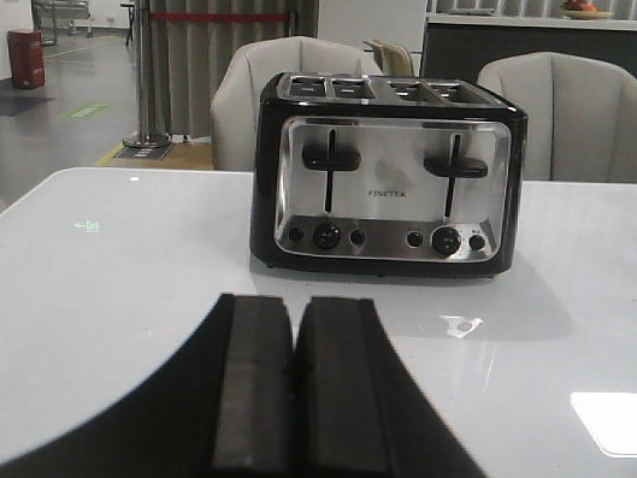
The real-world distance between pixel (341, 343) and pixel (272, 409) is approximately 2.0 centimetres.
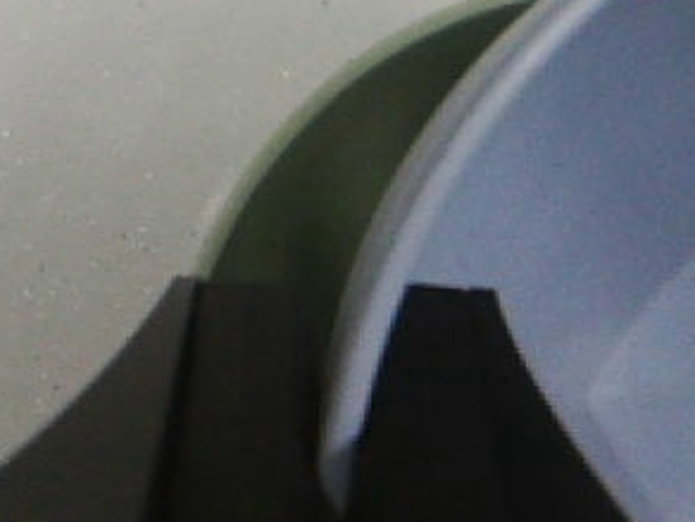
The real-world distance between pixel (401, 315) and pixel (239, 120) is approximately 12.0 centimetres.
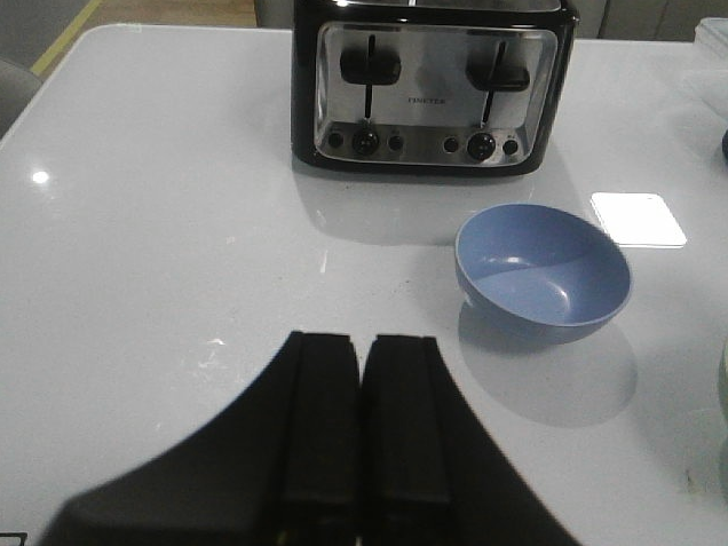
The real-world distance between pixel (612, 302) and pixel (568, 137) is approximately 31.4 centimetres.
